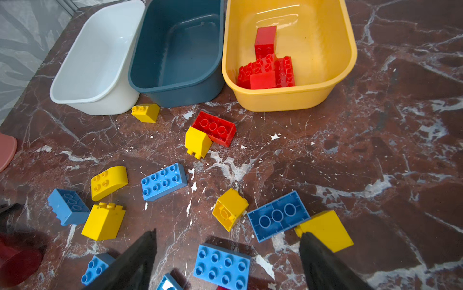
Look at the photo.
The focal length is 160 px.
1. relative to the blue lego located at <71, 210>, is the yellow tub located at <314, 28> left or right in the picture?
right
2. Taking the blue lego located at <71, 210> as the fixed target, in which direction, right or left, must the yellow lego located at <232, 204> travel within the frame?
left
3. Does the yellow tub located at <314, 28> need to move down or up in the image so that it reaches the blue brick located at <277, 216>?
down
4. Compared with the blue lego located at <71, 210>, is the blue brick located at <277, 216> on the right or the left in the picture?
right
